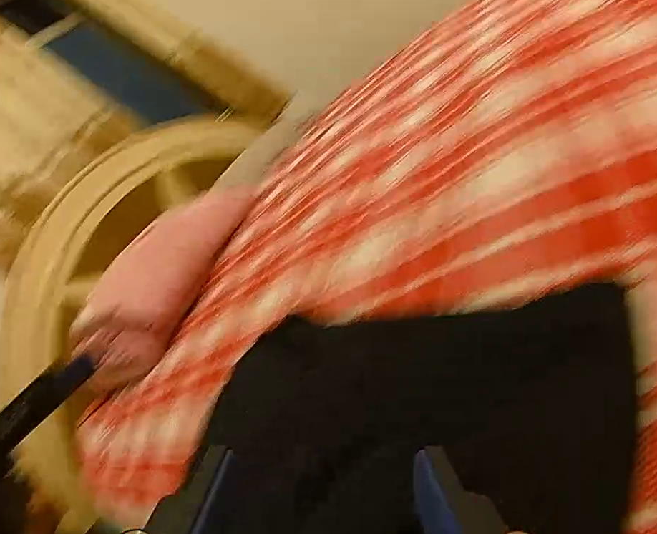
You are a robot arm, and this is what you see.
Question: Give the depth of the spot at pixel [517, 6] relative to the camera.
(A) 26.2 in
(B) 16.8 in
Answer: A

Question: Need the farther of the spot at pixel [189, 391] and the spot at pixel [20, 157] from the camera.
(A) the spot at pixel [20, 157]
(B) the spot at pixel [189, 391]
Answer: A

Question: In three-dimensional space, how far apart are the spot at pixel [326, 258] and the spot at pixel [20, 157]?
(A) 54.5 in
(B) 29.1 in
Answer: A

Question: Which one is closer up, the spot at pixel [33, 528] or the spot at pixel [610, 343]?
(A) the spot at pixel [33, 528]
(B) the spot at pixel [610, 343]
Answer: B

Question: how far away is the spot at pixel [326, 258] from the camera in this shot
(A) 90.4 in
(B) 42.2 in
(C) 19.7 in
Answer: C

